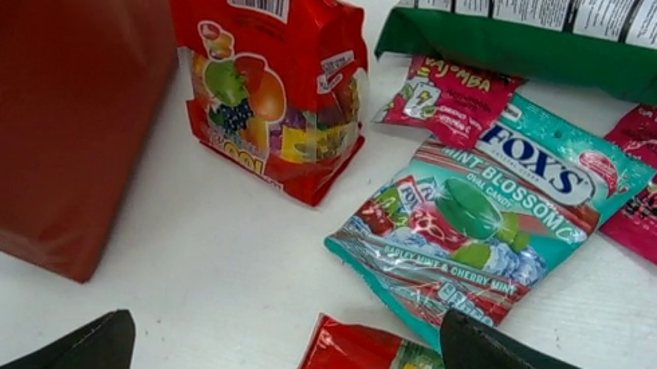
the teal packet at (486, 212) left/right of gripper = right
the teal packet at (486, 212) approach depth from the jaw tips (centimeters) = 16.1
